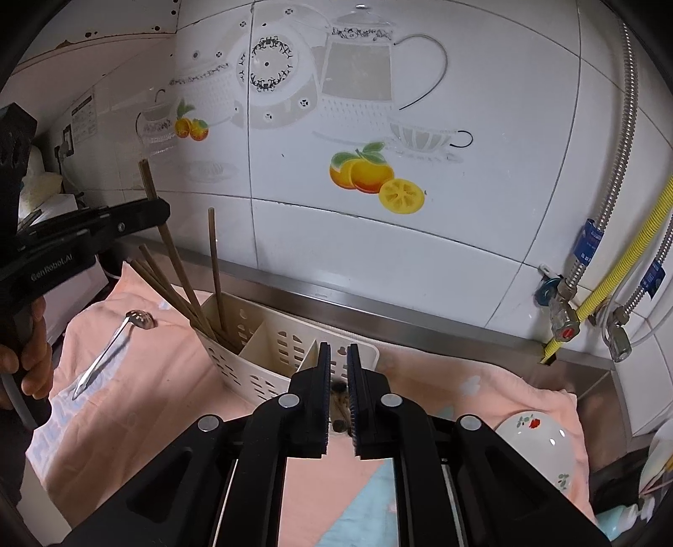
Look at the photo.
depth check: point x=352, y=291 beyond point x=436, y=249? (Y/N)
Y

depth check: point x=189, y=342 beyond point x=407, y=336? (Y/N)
Y

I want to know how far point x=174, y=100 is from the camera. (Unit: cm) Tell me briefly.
Relative to the camera, point x=174, y=100 sits at a depth of 22.3 cm.

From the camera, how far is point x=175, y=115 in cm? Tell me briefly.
The depth of point x=175, y=115 is 23.7 cm.

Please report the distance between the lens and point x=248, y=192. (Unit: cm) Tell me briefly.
The depth of point x=248, y=192 is 28.9 cm.

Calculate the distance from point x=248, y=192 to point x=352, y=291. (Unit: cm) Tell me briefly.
The Euclidean distance from point x=248, y=192 to point x=352, y=291 measures 18.2 cm.

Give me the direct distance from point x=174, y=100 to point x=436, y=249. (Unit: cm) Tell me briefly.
Going straight from point x=174, y=100 to point x=436, y=249 covers 38.1 cm.

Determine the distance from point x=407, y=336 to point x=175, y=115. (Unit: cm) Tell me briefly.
Straight-line distance, point x=407, y=336 to point x=175, y=115: 42.9 cm.

